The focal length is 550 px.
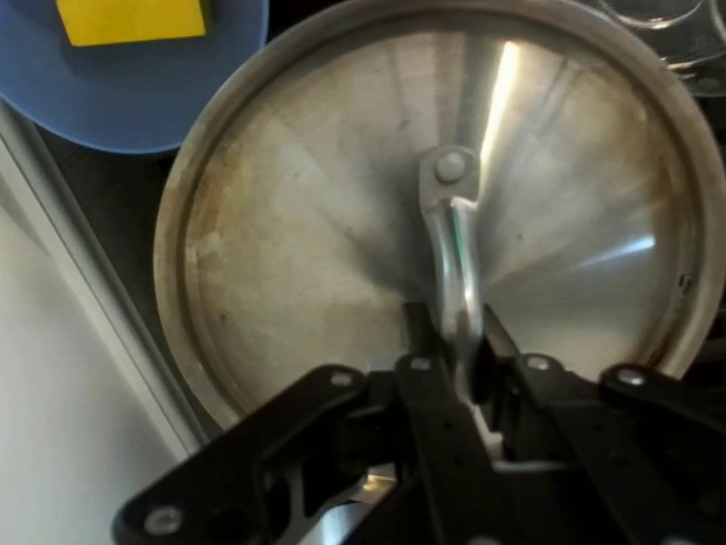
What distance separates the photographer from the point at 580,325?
19.1 centimetres

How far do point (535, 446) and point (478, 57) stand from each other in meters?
0.108

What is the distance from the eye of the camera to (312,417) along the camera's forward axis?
4.22 inches

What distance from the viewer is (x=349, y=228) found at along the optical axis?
0.177m

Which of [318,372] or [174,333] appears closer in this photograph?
[318,372]

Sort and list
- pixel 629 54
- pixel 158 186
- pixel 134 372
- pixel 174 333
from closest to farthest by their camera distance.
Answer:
pixel 629 54 < pixel 174 333 < pixel 158 186 < pixel 134 372

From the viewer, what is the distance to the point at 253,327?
19.4 cm

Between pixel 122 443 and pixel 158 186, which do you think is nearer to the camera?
pixel 158 186

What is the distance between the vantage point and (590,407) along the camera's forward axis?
4.11 inches

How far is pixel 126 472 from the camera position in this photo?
50.5cm

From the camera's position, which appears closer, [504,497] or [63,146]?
[504,497]

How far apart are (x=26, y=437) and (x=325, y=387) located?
382 mm

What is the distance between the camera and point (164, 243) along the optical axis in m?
0.179

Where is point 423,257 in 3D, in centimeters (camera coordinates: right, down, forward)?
(1.9, -0.5, 17.5)

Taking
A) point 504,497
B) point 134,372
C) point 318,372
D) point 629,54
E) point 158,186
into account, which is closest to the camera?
point 504,497

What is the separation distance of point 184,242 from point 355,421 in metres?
0.098

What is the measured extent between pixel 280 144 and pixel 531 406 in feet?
0.352

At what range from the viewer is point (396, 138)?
6.57 inches

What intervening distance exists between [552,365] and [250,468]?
74 mm

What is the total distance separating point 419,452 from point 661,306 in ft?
0.470

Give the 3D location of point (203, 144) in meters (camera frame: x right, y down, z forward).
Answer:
(-0.049, -0.039, 0.169)

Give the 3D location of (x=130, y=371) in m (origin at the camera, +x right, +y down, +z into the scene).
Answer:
(-0.223, 0.095, 0.526)

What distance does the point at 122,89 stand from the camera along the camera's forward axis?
1.127ft
